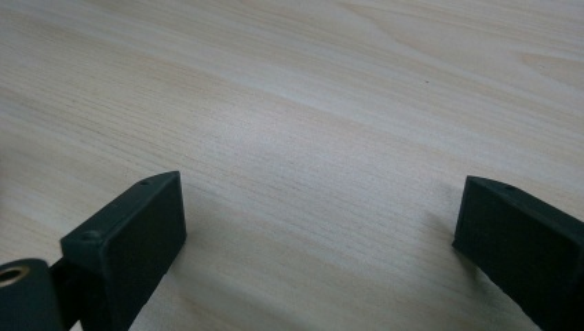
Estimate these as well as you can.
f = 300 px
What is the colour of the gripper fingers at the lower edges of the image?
Black
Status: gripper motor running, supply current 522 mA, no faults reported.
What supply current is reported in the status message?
522 mA
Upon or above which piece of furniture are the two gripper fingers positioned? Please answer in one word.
Table
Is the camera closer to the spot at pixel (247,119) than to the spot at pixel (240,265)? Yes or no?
No
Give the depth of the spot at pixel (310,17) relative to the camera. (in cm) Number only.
14.5
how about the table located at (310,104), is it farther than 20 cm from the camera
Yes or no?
No
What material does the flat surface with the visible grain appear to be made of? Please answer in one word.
Wood
